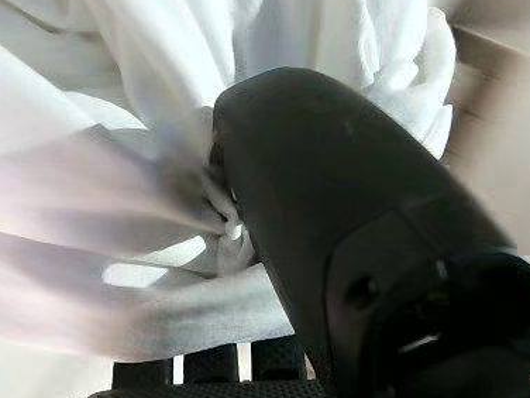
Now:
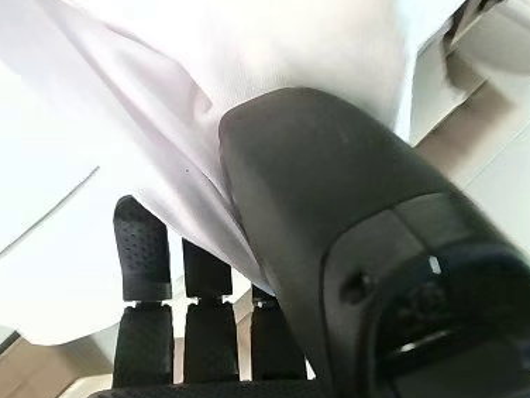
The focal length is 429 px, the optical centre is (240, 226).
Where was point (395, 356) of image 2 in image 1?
on the gripper
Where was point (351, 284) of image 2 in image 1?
on the gripper
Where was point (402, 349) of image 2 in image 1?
on the gripper
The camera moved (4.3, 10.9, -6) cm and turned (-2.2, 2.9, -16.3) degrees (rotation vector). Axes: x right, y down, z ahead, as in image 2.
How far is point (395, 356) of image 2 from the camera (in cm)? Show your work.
Same point in image 1: it moves with the camera, so can't triangulate
Estimated depth ≈ 5.1 cm
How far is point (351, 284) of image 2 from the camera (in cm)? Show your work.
Same point in image 1: it moves with the camera, so can't triangulate
Estimated depth ≈ 5.2 cm
